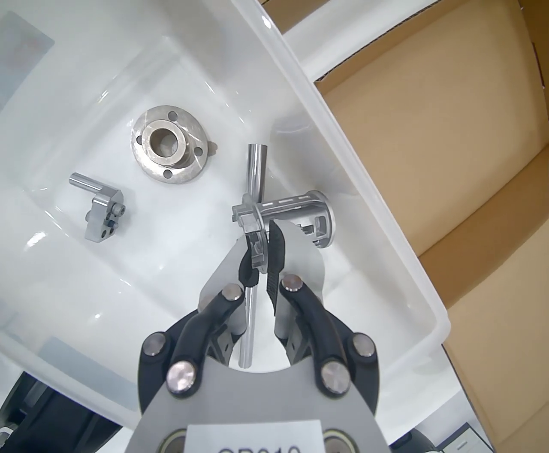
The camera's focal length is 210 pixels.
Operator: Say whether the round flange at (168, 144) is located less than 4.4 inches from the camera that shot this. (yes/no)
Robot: no
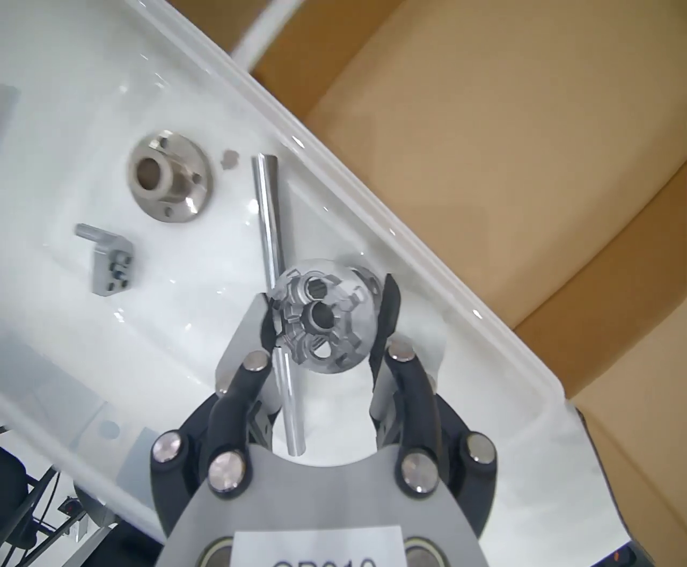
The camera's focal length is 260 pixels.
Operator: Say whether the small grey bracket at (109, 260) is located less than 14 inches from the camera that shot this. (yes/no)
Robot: yes
